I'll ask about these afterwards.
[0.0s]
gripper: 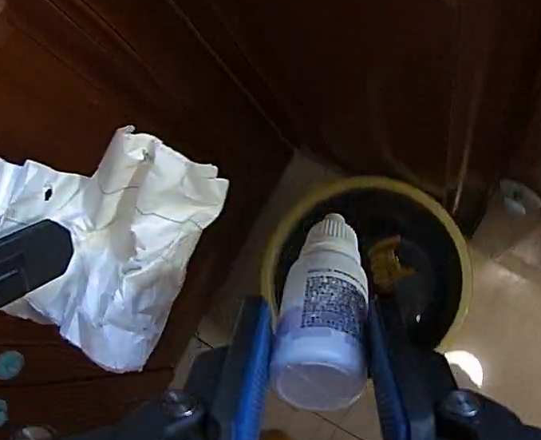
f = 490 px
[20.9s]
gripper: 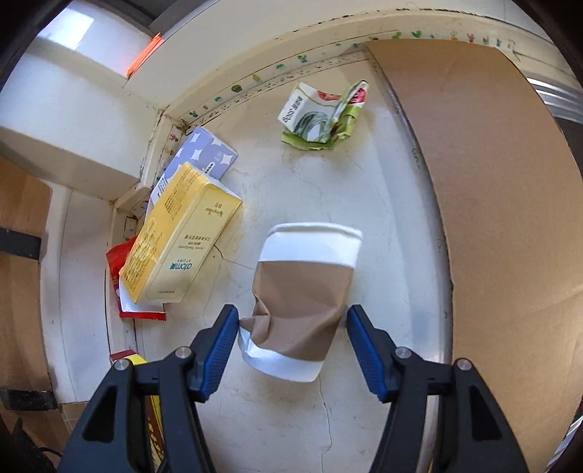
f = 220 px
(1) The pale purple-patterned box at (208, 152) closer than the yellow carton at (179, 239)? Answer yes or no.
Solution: no
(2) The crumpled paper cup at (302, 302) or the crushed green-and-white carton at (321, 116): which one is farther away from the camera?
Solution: crushed green-and-white carton
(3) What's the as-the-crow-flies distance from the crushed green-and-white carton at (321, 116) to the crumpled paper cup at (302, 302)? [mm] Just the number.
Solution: 128
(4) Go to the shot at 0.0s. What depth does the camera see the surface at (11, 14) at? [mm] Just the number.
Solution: 252
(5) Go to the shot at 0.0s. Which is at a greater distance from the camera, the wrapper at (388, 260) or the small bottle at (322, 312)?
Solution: wrapper
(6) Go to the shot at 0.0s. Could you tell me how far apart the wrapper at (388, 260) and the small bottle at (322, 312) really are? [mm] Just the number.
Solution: 539
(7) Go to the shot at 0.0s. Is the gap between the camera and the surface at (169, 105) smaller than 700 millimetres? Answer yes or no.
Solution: yes
